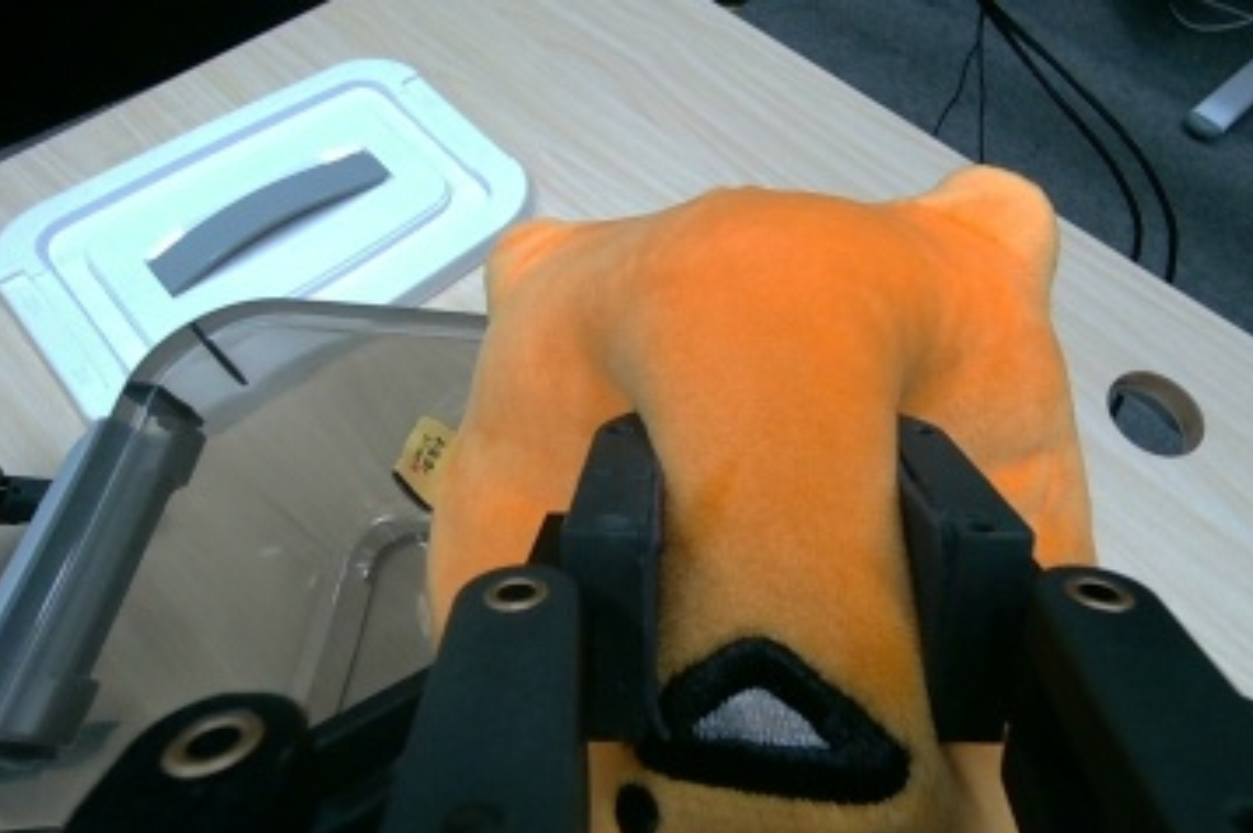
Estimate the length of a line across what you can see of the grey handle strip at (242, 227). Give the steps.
Actual size ≈ 12.3 cm
Edges: (158, 274), (372, 156)
Apparent size = √((372 − 158)² + (274 − 156)²) = 244 px
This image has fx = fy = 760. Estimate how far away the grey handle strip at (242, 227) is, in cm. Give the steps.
Distance = focal length × actual size ÷ apparent size = 760 × 12.3 ÷ 244 = 38.3 cm
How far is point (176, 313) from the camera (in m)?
0.373
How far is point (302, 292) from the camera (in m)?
0.383
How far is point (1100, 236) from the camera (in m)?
1.318
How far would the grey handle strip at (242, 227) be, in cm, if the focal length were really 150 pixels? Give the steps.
Distance = focal length × actual size ÷ apparent size = 150 × 12.3 ÷ 244 = 7.6 cm
